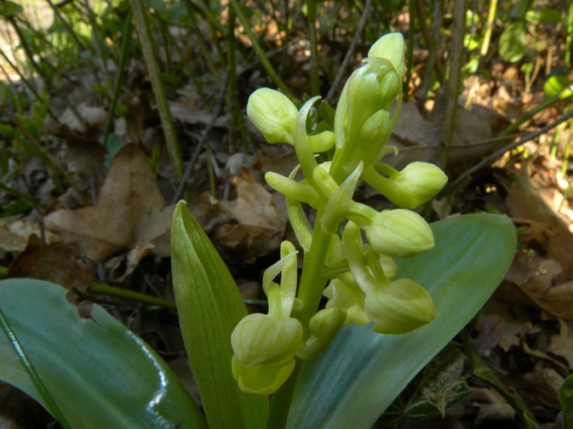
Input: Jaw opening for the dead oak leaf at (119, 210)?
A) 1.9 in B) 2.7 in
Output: A)
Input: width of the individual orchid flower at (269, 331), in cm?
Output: 1.8 cm.
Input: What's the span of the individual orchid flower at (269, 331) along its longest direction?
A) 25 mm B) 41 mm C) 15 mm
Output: B)
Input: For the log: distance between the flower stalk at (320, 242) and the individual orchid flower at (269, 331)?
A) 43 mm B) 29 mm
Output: B)
